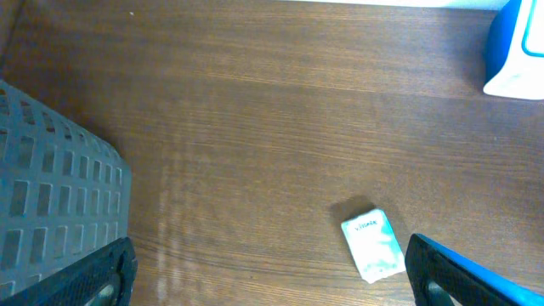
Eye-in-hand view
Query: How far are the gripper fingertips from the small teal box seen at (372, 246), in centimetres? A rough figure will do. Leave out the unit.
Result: 28
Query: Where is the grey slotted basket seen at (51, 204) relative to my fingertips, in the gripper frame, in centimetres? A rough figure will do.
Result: left 20, then down 7, then forward 13
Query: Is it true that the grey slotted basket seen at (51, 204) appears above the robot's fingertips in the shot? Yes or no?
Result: Yes
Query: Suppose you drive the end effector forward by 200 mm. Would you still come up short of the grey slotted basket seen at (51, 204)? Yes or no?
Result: No
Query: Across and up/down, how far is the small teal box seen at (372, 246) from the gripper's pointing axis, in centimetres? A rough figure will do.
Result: right 12, then down 17
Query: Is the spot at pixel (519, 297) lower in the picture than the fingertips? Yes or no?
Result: Yes
